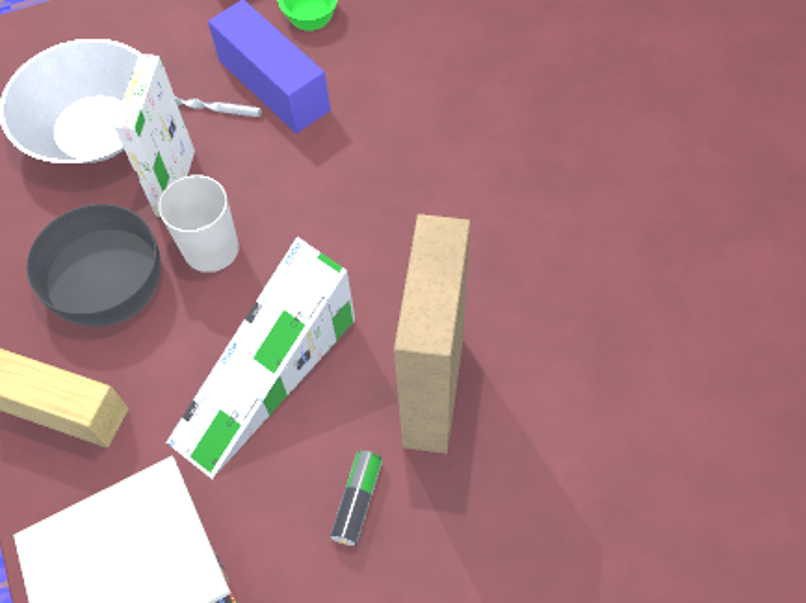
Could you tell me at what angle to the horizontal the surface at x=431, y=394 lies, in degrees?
90°.
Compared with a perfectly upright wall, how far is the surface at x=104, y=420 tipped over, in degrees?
1°.
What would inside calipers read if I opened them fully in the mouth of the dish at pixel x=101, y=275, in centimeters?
10cm.
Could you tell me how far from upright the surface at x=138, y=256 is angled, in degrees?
90°.
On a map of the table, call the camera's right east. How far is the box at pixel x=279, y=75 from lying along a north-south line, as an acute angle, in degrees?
38°.
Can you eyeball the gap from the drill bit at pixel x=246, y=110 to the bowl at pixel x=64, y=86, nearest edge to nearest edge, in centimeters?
3cm.
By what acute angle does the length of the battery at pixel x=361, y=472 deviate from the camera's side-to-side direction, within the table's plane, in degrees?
74°.
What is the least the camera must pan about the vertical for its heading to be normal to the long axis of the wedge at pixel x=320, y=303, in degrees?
52°.
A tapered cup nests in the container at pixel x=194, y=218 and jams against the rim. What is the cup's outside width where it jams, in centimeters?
5cm.
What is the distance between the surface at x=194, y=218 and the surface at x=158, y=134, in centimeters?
8cm.
